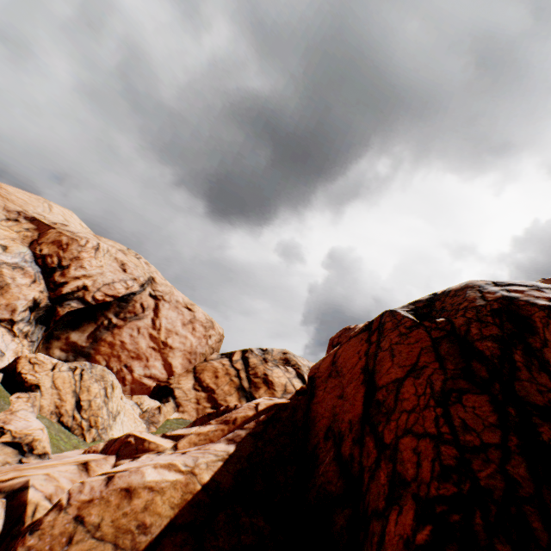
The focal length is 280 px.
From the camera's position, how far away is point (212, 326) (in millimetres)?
44656

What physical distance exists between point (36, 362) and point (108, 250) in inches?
697

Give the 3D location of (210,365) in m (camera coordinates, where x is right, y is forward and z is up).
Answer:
(-9.45, 40.06, -13.08)

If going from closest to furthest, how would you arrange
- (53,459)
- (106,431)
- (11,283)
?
(53,459)
(106,431)
(11,283)

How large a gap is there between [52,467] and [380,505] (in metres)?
14.3

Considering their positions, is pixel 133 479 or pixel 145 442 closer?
pixel 133 479

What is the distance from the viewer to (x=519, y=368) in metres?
9.04

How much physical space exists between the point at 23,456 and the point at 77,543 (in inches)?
392

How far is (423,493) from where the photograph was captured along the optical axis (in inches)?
281

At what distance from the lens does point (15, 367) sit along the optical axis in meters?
21.1

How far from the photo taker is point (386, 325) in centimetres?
1361

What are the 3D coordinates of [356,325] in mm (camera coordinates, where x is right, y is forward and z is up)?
(5657, 19156, -3502)

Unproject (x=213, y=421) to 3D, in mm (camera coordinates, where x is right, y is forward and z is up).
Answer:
(-3958, 17469, -9253)

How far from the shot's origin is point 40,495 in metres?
10.7

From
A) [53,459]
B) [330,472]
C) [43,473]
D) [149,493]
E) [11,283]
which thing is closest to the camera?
[149,493]

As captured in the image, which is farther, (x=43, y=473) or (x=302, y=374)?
(x=302, y=374)

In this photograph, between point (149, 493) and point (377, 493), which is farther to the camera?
point (149, 493)

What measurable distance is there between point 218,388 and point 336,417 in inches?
1072

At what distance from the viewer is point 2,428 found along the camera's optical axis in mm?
15086

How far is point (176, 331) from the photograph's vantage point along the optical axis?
39.8 m

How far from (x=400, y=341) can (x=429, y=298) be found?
4.71 metres

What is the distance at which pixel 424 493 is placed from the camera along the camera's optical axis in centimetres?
711

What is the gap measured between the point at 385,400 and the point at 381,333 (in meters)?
3.80
